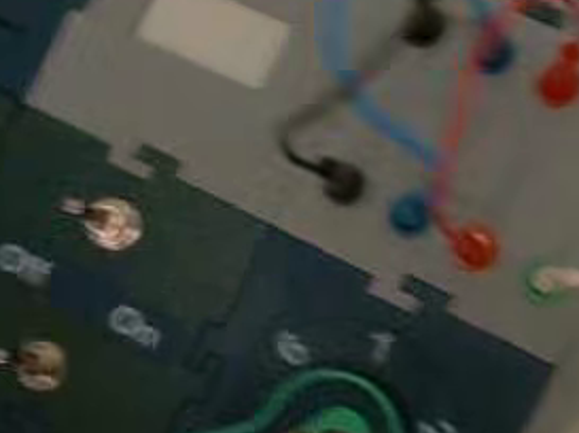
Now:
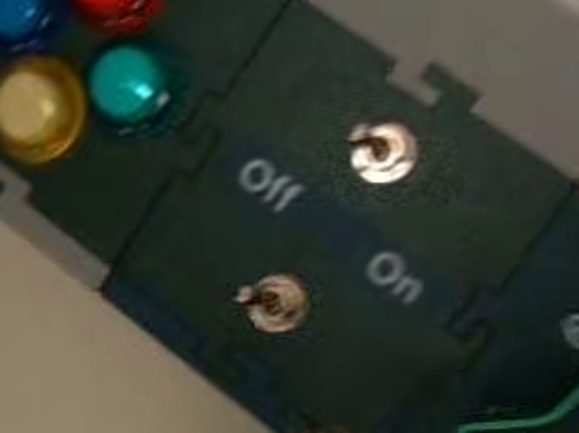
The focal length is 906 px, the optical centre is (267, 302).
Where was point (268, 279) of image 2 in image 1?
[30, 344]
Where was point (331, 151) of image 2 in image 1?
[71, 228]
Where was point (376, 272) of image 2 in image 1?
[119, 325]
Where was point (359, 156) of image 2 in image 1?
[92, 228]
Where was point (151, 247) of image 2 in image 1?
out of view
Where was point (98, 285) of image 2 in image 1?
out of view
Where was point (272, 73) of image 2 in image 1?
[15, 170]
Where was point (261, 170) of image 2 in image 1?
[15, 253]
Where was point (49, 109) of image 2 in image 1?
out of view
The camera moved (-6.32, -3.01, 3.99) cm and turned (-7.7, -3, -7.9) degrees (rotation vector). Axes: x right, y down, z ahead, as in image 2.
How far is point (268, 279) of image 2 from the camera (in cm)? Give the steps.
Same point in image 1: (30, 344)
Lens distortion: small
With the camera's turn undone = (30, 344) rotated by (7.7, 3, 7.9) degrees = (84, 193)
Disparity in x = 84 - 268 = -184 px
Pixels from centre = 84 - 267 = -183 px
Depth = (focal length * move right - pixels from centre * move ahead) / disparity = (906 * (-6.32) - (-183) * 3.99) / (-184) = (-5725.92 - (-730.17)) / (-184) = -4995.75 / (-184) = 27.2 cm
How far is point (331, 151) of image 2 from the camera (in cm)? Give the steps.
Same point in image 1: (71, 228)
Lens distortion: small
With the camera's turn undone = (71, 228) rotated by (7.7, 3, 7.9) degrees = (137, 81)
Disparity in x = 137 - 331 = -194 px
Pixels from centre = 137 - 267 = -130 px
Depth = (focal length * move right - pixels from centre * move ahead) / disparity = (906 * (-6.32) - (-130) * 3.99) / (-194) = (-5725.92 - (-518.7)) / (-194) = -5207.22 / (-194) = 26.8 cm
